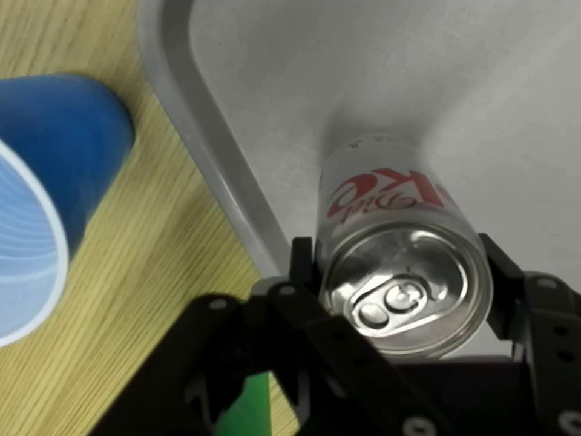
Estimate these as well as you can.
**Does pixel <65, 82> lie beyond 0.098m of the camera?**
yes

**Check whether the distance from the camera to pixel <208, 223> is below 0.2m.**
no

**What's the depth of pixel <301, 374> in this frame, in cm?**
around 10.4cm

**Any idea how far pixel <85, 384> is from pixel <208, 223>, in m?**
around 0.168m

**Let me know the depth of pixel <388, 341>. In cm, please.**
around 14.2cm

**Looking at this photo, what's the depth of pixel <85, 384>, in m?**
around 0.331m

